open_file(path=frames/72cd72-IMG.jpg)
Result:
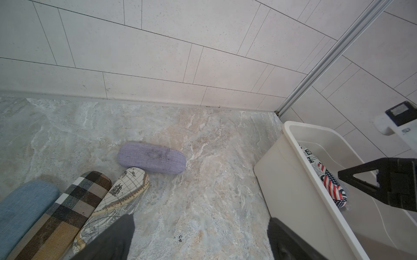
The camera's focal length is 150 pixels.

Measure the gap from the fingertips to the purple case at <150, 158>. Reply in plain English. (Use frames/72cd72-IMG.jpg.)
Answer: Distance from the fingertips to the purple case at <150, 158>: 10.8 inches.
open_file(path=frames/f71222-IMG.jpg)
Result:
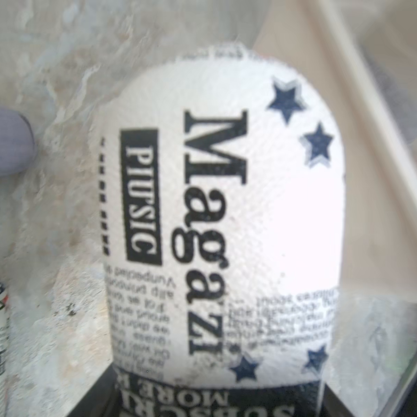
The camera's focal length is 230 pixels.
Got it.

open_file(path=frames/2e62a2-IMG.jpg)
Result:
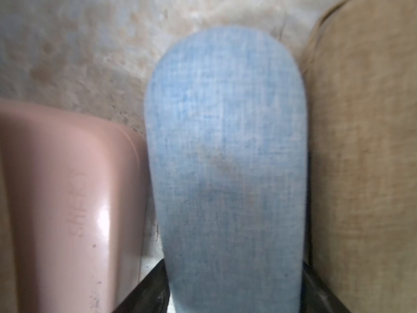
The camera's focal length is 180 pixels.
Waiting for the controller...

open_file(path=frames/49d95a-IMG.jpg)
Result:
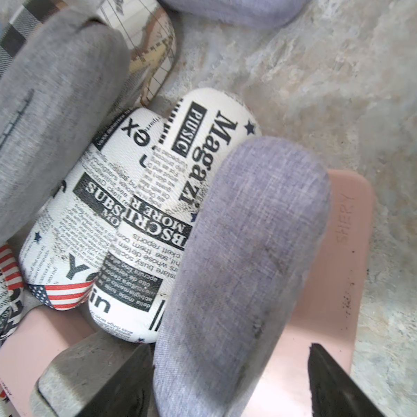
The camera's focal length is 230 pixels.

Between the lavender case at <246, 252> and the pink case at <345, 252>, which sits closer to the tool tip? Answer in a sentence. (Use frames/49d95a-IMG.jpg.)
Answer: Given the lavender case at <246, 252> and the pink case at <345, 252>, the closer one to the gripper is the lavender case.
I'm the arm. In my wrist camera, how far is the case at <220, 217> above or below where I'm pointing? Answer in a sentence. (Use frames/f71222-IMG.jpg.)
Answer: According to the wrist camera, the case at <220, 217> sits relative to the claw's center line at 2.4 inches up.
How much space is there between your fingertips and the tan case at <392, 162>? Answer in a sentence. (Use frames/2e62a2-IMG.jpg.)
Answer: The tan case at <392, 162> sits 3.3 inches from the gripper's fingertips.
